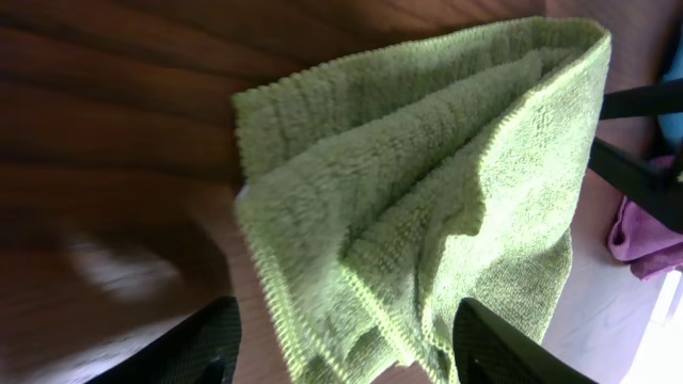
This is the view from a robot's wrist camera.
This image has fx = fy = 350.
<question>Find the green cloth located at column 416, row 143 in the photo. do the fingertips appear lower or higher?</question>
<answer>Lower.</answer>
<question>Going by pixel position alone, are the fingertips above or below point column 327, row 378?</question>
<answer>Above.</answer>
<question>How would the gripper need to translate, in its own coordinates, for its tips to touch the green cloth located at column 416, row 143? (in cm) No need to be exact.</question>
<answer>2 centimetres to the right, 4 centimetres up and 3 centimetres forward.</answer>
